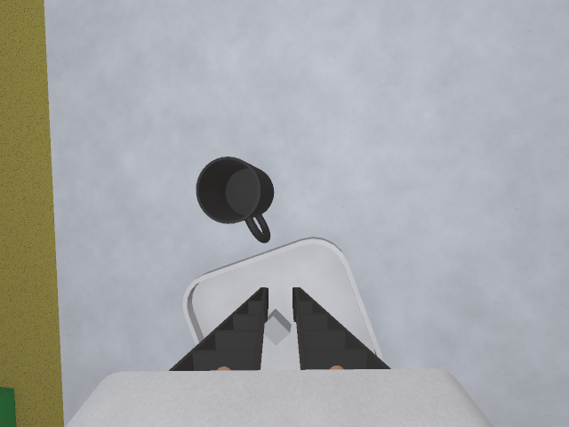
Please give distance of the mug at [236, 194] from the spot at [65, 187]. Measure in metres. Just the number. Answer: 0.283
Which is the more faraway one, the spot at [47, 142] or the block at [276, 327]? Answer: spot at [47, 142]
How far from the camera would you say the mug at [236, 194] is in metres? Just the number. Answer: 0.365
Who's closer to the camera, the spot at [65, 187] or the spot at [475, 178]? Answer: spot at [475, 178]
depth from camera for the spot at [551, 208]
Measure in metres. Just the number. Answer: 0.319
distance camera the spot at [299, 124]
Measure in metres. Just the number. Answer: 0.352
